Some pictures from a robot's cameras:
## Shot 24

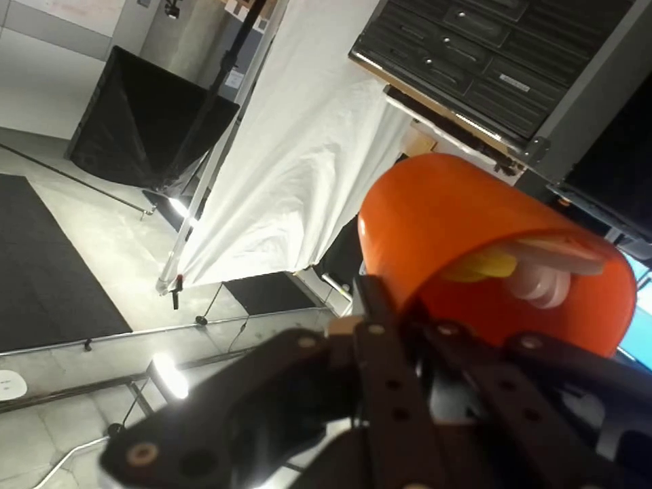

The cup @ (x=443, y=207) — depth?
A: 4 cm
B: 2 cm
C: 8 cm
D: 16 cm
D
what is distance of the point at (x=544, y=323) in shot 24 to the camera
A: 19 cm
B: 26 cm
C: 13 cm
A
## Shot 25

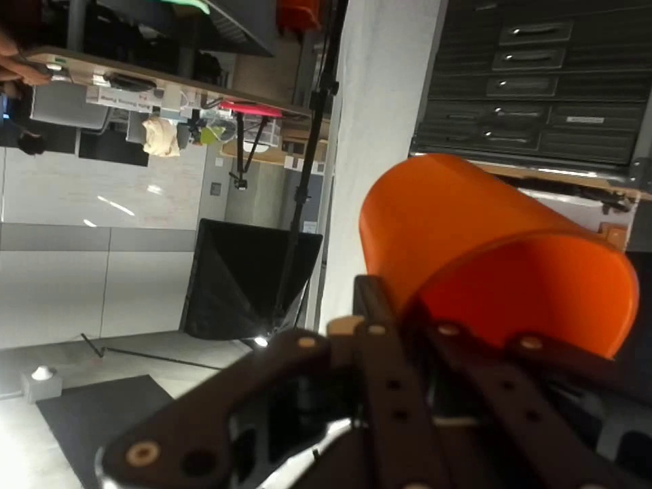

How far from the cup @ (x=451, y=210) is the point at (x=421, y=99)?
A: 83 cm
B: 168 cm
B
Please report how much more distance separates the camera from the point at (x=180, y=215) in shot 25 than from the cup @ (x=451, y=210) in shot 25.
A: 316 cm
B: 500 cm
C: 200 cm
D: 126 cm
B
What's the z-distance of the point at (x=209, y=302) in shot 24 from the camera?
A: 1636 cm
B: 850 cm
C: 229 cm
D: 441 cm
D
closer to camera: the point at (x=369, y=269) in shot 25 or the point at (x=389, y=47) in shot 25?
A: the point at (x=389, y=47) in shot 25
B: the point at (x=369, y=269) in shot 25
B
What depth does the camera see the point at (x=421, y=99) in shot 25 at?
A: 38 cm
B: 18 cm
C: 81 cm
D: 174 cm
D
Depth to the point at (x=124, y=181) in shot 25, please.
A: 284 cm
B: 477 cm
B
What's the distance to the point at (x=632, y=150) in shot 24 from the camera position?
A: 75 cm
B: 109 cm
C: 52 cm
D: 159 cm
D
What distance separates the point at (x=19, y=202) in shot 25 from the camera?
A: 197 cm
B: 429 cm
B
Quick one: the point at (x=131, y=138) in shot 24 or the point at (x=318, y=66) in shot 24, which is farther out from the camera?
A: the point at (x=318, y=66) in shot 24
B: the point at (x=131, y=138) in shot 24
A
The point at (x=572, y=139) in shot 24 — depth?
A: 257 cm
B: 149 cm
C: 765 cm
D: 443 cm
B
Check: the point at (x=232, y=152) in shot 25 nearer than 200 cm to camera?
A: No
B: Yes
A
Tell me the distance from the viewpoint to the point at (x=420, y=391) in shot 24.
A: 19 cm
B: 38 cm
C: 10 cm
C
